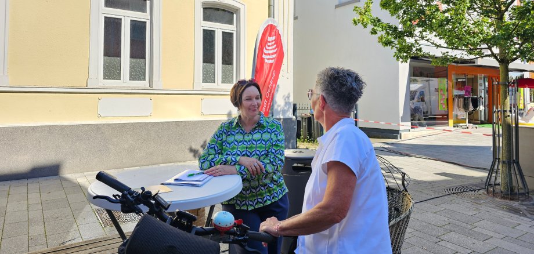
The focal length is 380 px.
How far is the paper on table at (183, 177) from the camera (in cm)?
245.9
